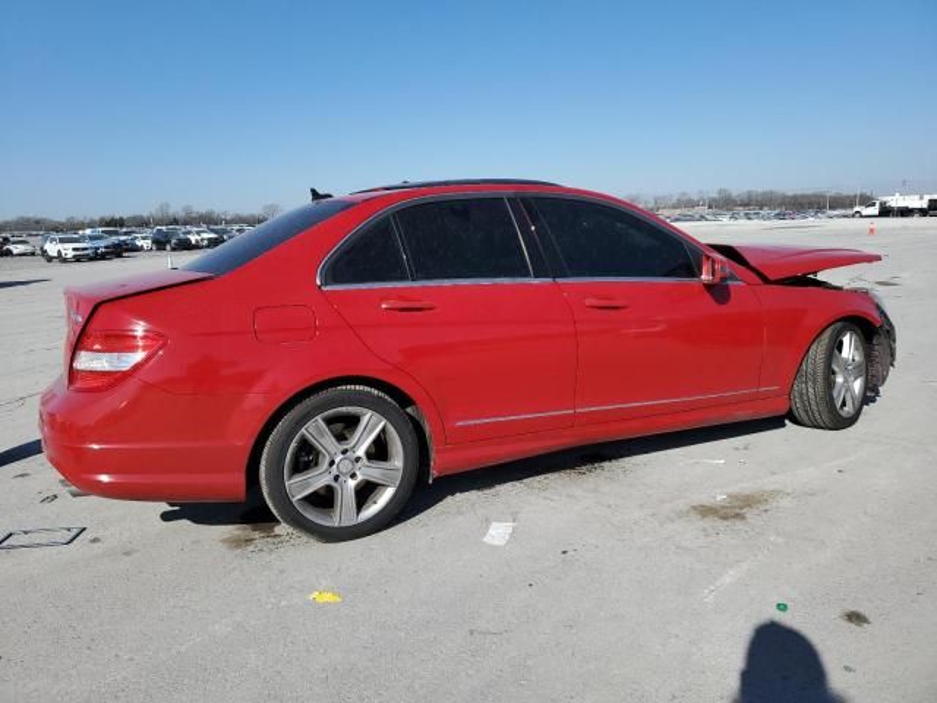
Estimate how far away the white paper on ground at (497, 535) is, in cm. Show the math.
Edge pixels: (483, 542), (514, 523)
Real size ≈ 17.8 cm
Size in the image = √((514 - 483)² + (542 - 523)²) = 36 px
Focal length ≈ 710 px
Distance from the camera = focal length · real size / size in the image = 710 · 17.8 / 36 = 351.1 cm
